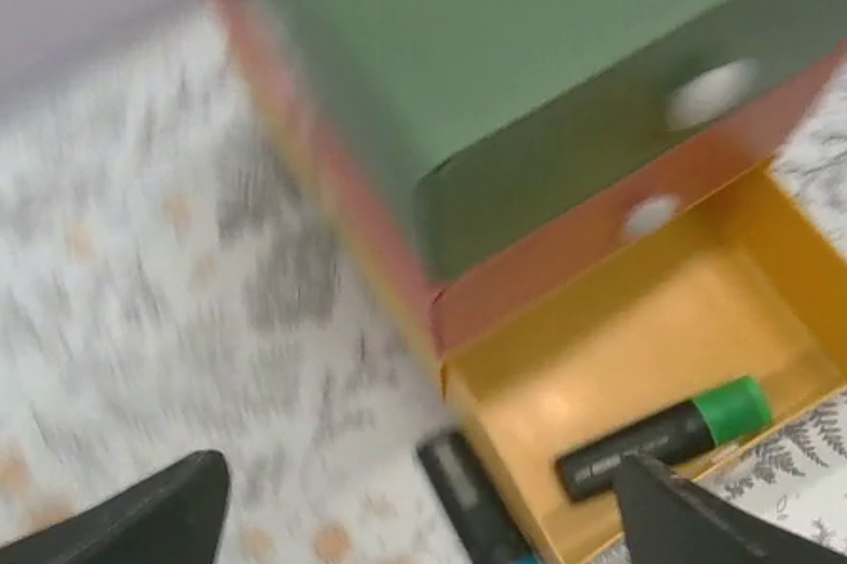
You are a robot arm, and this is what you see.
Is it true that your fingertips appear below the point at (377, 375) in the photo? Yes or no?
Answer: yes
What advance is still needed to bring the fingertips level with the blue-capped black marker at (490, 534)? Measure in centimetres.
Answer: 8.5 cm
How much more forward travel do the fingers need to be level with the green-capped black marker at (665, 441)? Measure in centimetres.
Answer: 12.2 cm
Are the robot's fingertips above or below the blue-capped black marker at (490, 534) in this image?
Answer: above
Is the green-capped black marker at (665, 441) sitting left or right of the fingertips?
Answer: right
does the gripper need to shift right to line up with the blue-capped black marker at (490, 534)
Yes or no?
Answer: yes
